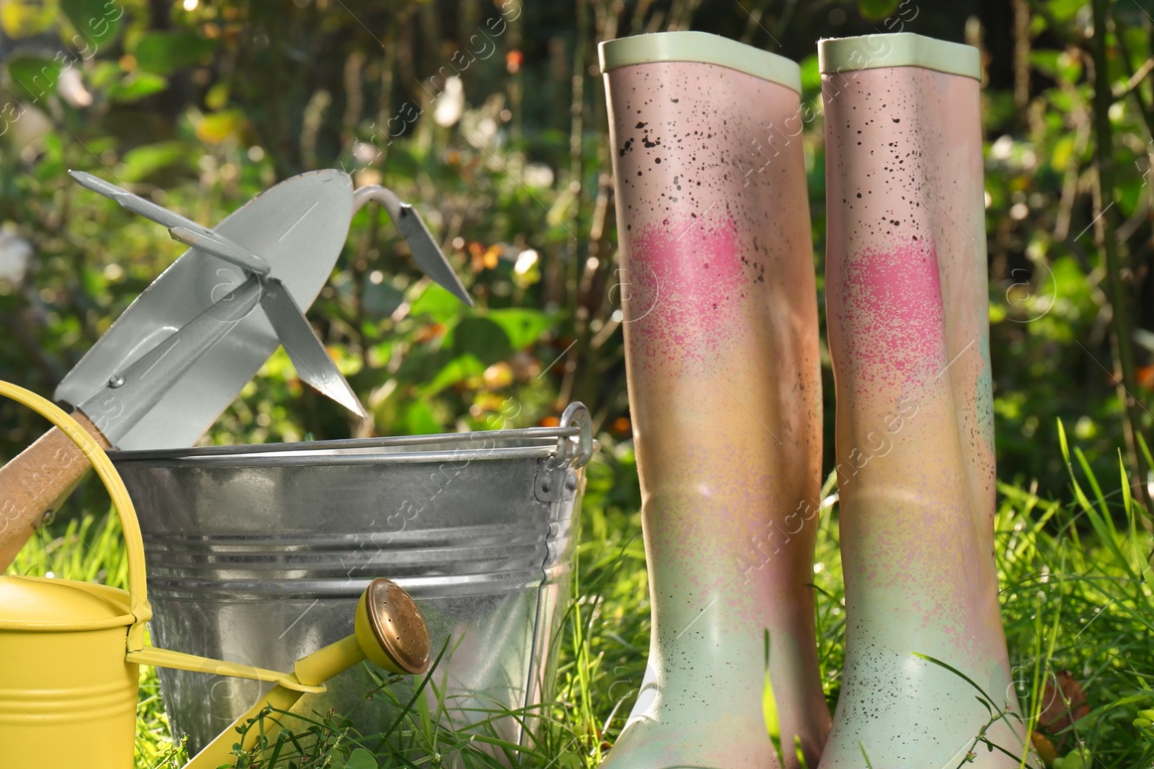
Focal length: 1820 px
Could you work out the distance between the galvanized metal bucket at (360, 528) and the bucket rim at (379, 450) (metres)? 0.042
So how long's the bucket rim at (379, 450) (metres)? 0.220
